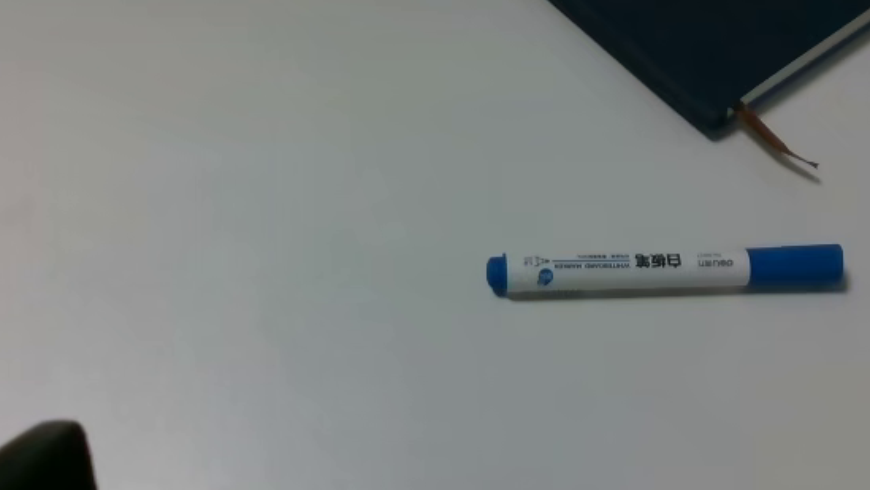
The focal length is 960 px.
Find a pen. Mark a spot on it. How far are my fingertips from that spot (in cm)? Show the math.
Where the fingertips would meet: at (486, 478), depth: about 12.4 cm
Pen: at (788, 265), depth: about 38.6 cm
Ahead = object depth - fingertip depth = 38.6 - 12.4 = 26.2 cm
Right of the fingertips: about 12.8 cm
Down from the fingertips: about -2.2 cm
Distance = sqrt(ahead^2 + right^2 + down^2) = sqrt(26.2^2 + 12.8^2 + (-2.2)^2) = 29.2 cm
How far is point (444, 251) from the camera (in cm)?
40.3
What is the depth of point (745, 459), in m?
0.353
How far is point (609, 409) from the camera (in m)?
0.364
